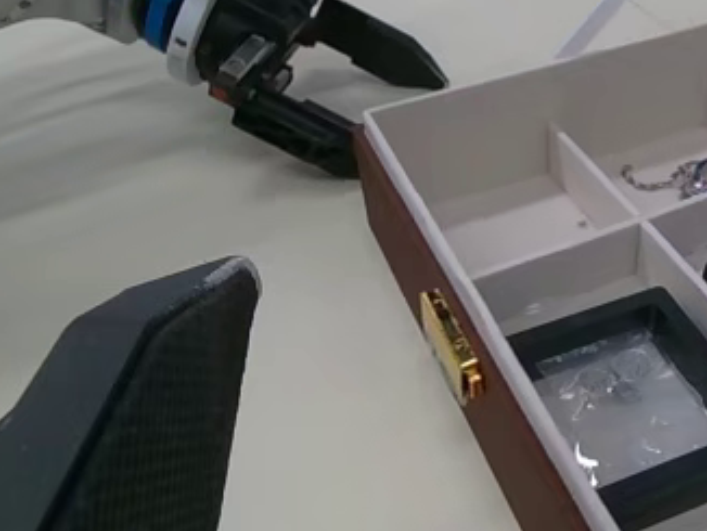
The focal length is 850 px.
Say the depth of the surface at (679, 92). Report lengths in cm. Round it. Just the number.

35

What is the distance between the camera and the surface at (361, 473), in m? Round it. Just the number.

0.27

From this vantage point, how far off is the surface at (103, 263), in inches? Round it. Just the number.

15

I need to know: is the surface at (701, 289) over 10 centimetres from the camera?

yes

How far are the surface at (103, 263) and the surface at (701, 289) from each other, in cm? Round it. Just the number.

24

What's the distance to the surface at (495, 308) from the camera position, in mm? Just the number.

294

